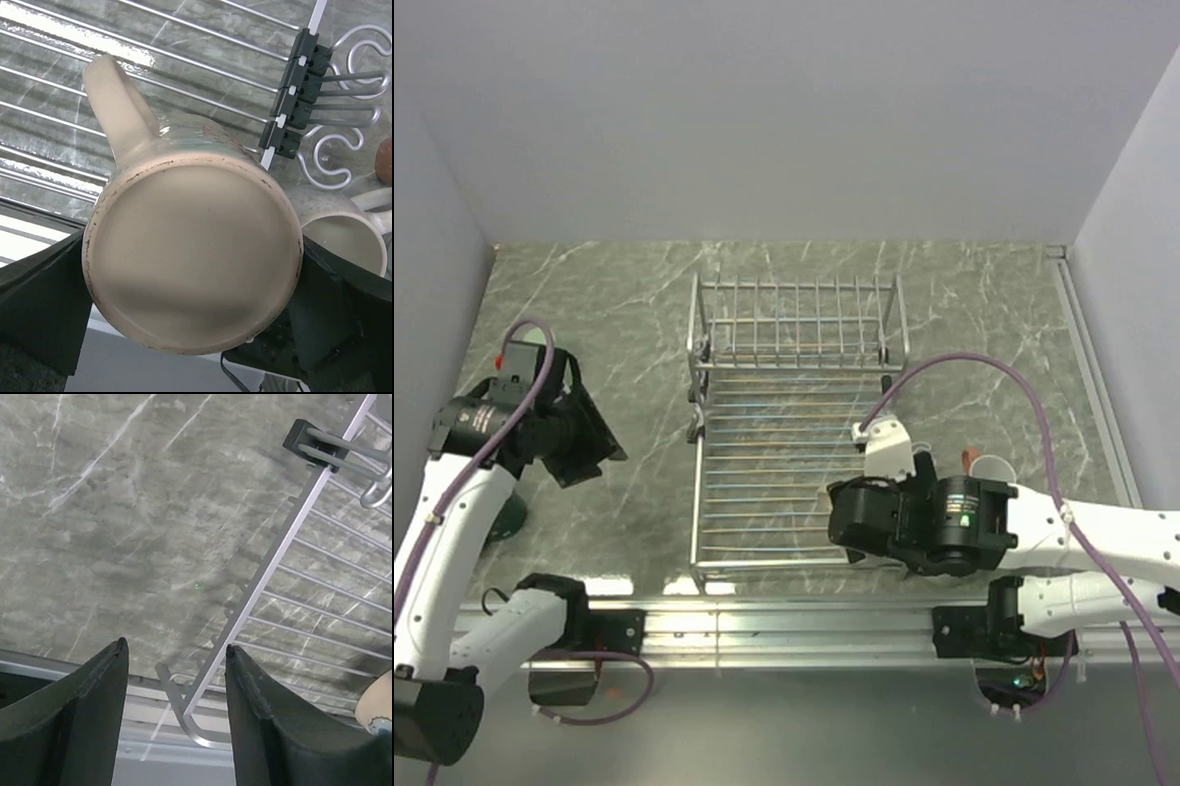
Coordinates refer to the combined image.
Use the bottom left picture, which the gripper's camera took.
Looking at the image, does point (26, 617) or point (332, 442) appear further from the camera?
point (26, 617)

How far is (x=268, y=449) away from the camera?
0.310m

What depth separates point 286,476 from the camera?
326 millimetres

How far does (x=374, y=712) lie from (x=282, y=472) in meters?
0.261

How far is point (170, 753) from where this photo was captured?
0.428m

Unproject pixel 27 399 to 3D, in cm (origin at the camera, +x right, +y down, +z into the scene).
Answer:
(-10.1, -11.4, 24.3)

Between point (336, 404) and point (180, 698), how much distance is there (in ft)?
0.850

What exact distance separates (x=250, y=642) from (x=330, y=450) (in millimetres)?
201

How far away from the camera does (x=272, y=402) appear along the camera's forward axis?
11.61 inches

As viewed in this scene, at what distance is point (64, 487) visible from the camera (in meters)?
0.273

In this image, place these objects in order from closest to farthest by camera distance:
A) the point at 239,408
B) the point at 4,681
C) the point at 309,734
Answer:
the point at 309,734, the point at 239,408, the point at 4,681

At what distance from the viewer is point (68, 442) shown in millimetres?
261

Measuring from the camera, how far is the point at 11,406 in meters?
0.242

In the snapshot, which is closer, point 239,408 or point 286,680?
point 239,408

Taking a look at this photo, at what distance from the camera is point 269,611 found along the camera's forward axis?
38.6 centimetres

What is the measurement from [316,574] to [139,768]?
27.1cm

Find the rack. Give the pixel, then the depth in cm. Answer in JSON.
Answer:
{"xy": [360, 569], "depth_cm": 39.9}

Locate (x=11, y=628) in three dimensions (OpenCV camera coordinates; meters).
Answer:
(-0.140, 0.030, 0.306)
